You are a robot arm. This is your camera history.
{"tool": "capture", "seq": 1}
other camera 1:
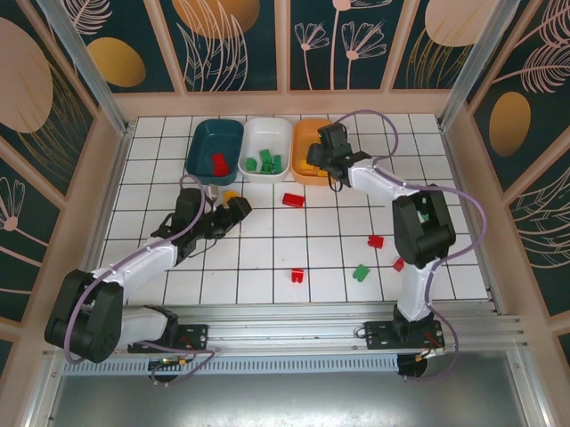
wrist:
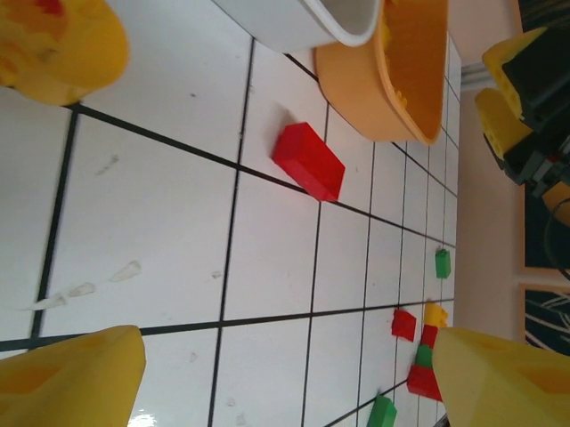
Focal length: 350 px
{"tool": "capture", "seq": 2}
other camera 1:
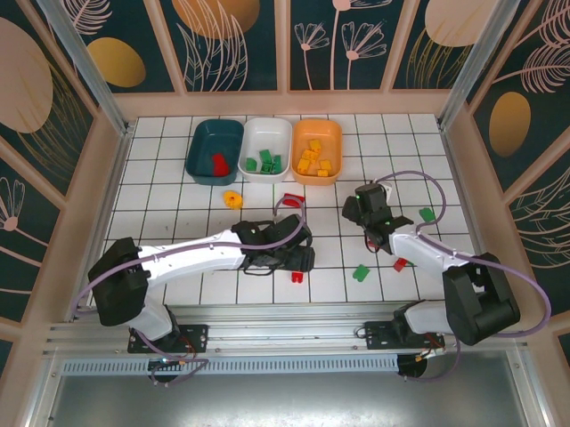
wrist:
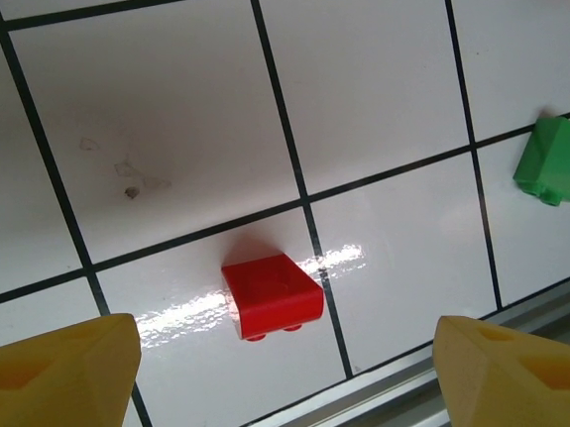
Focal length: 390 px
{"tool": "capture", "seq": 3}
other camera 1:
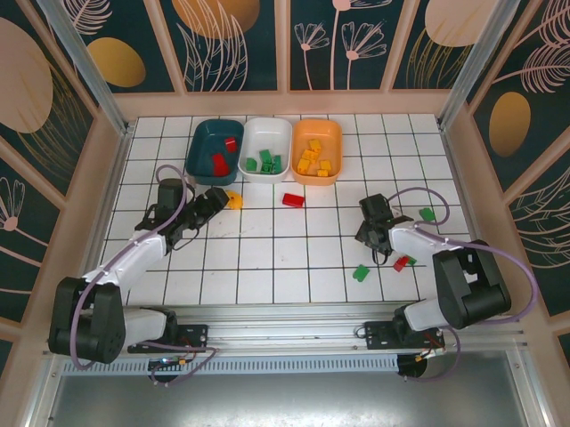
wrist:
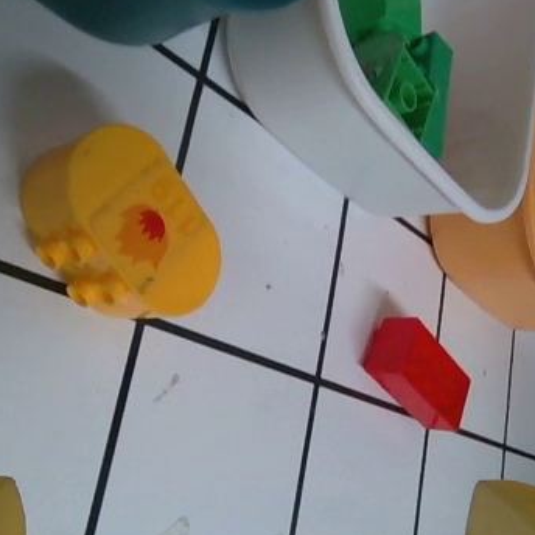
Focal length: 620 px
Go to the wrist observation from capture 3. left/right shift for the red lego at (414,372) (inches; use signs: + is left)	-3
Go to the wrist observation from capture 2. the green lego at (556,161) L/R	right
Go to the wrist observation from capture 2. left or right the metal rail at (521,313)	right
